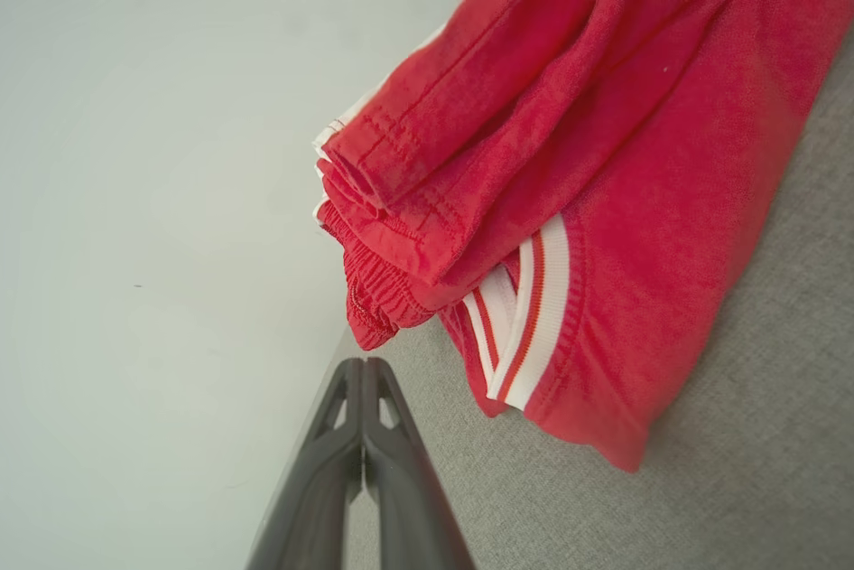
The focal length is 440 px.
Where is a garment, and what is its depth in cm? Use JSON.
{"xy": [589, 143], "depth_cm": 13.4}
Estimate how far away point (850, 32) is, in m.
0.109
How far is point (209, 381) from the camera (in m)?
0.695
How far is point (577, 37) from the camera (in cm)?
12.5
